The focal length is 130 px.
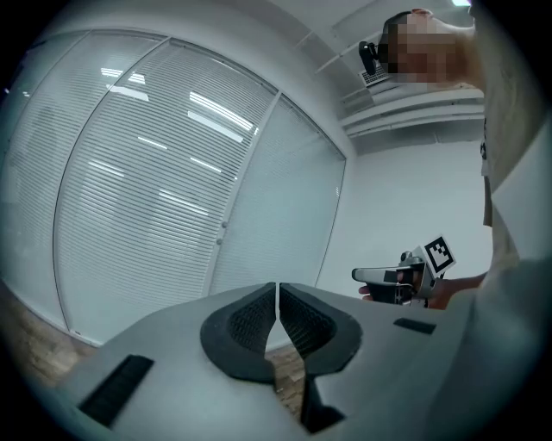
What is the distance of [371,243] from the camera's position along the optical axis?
1.220m

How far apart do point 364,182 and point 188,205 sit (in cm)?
194.9

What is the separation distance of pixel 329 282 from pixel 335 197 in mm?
1003

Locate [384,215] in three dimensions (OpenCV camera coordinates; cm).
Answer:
(122.6, -5.0, 121.7)

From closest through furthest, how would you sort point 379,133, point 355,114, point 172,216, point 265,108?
point 172,216
point 265,108
point 355,114
point 379,133

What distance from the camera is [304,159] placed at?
115.6 cm

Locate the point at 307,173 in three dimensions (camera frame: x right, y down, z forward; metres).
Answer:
(0.308, -0.448, 1.188)

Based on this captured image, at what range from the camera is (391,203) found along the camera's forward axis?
3.924 feet

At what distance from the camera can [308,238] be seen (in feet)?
4.091

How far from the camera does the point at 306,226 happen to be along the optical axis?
122.4cm

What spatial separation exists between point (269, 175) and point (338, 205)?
3.250 ft

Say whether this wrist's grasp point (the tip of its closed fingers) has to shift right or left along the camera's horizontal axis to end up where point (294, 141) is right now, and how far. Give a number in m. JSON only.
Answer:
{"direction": "right", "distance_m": 0.168}

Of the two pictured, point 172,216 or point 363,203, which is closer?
point 172,216

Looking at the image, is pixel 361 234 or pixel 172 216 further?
pixel 361 234

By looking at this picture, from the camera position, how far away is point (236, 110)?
766 mm

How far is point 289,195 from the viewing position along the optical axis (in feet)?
3.548

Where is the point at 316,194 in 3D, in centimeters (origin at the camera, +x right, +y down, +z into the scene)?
(41.4, -26.4, 127.4)

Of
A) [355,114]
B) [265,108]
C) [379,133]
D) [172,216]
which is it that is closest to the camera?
[172,216]

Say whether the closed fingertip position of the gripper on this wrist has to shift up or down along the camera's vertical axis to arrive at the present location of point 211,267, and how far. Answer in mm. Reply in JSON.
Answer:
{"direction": "down", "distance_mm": 246}

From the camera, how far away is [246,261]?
0.901 meters

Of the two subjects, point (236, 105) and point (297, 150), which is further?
point (297, 150)

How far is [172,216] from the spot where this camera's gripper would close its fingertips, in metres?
0.790

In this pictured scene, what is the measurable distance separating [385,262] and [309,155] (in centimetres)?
132.8

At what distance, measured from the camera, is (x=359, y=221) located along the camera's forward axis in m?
1.395

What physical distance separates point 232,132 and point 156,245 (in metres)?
0.861

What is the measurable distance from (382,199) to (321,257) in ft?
3.345

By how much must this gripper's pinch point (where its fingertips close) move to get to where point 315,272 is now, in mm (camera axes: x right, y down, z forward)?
(437, 534, 1252)
